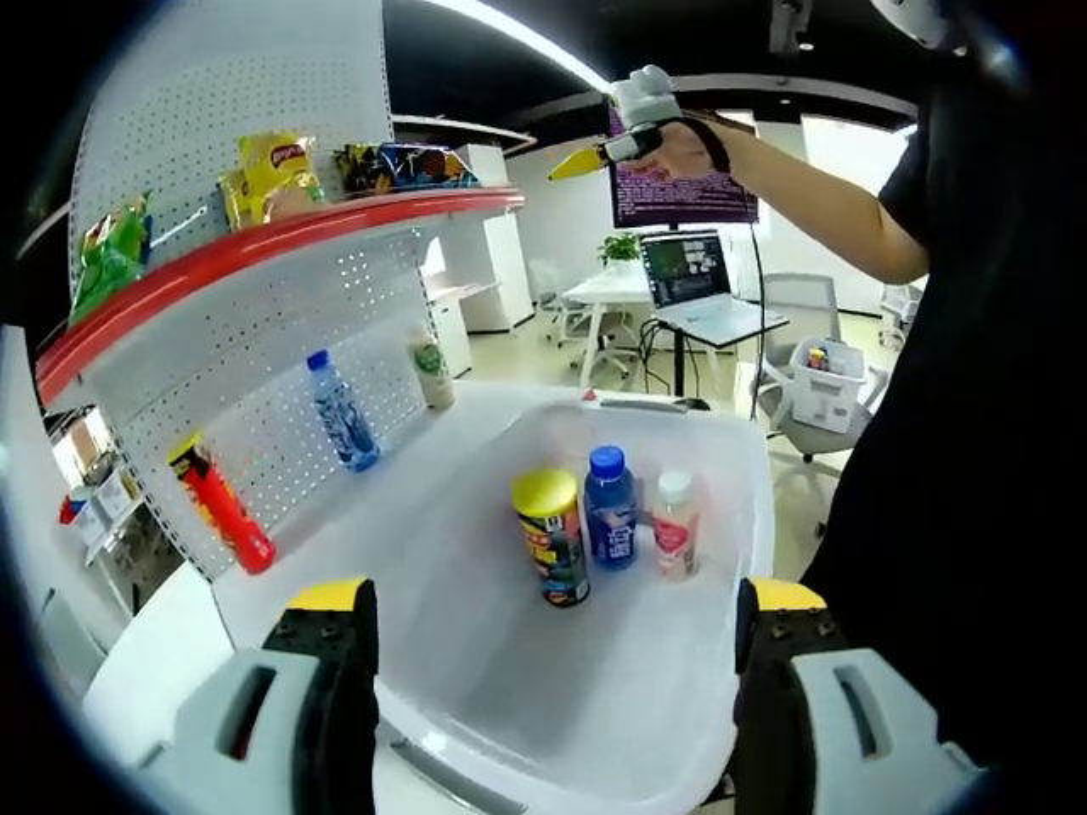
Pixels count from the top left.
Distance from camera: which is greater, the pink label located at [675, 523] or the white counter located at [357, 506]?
The white counter.
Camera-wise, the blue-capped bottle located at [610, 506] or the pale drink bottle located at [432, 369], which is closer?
The blue-capped bottle.
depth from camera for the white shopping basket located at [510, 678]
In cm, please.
35.7 cm.
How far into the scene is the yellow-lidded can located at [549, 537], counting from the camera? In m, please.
0.364 m.
